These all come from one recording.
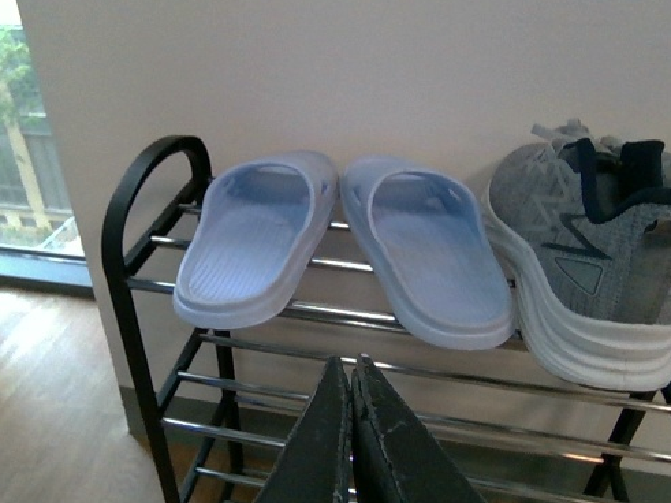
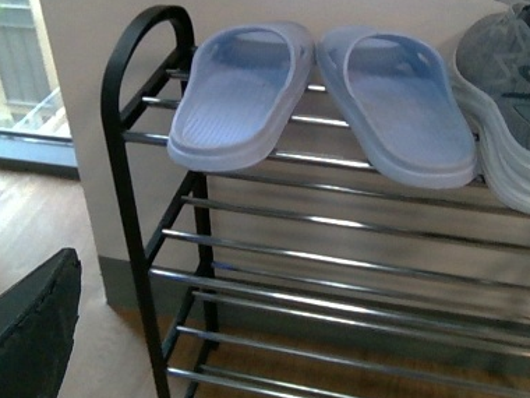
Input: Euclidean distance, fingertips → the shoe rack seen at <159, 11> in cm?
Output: 39.4 centimetres.
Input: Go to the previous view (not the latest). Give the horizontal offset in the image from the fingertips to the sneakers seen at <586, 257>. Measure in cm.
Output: 14.6 centimetres right.
